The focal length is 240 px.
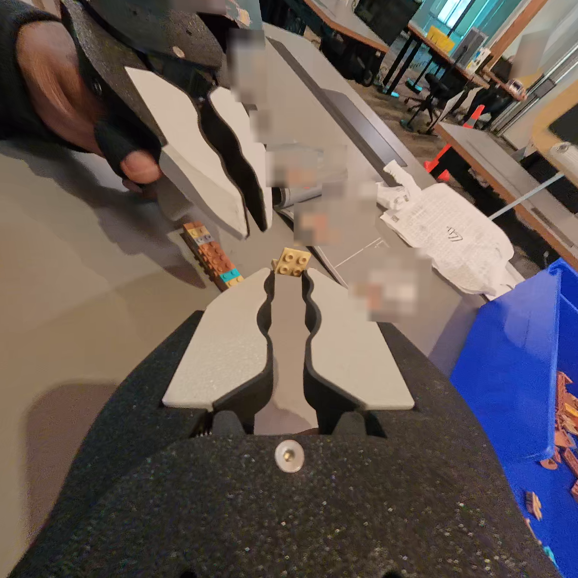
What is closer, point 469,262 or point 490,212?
point 469,262

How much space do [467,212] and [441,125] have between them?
4.549 feet

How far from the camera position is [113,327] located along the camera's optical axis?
16.6cm

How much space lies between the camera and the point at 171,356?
0.247 ft

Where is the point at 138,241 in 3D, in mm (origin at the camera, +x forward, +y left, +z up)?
(203, 126, 39)

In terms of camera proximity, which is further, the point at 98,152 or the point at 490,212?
the point at 490,212

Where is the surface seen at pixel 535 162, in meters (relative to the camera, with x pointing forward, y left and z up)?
(2.158, -2.192, 1.126)

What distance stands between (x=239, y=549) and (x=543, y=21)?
825.1 cm

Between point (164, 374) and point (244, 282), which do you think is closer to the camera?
point (164, 374)

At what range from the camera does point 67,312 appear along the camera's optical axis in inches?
6.28

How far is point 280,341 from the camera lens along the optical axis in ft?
0.684

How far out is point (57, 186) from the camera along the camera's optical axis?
19.9cm

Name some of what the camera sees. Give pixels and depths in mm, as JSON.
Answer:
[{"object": "strip", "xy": [212, 255], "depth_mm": 206}, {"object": "grey table", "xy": [78, 297], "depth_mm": 166}]

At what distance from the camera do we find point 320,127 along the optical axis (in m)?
0.447

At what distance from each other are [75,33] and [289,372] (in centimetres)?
22.2

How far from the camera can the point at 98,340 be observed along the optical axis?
159 millimetres

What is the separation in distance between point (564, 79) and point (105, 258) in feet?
28.178

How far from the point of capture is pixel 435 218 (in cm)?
39.9
